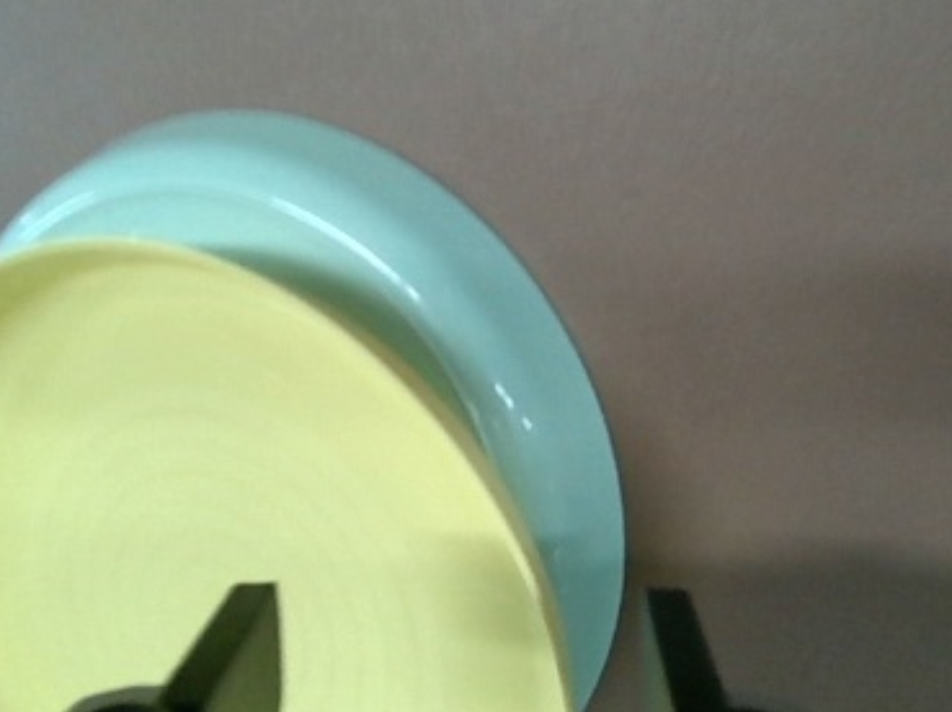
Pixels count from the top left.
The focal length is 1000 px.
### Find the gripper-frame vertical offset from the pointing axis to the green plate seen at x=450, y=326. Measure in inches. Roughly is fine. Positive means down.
-2

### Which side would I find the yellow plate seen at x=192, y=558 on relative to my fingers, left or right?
left

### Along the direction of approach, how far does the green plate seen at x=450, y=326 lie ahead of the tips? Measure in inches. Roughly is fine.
2

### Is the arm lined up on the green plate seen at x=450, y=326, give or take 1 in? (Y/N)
N

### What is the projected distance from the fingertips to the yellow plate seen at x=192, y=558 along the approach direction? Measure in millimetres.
66

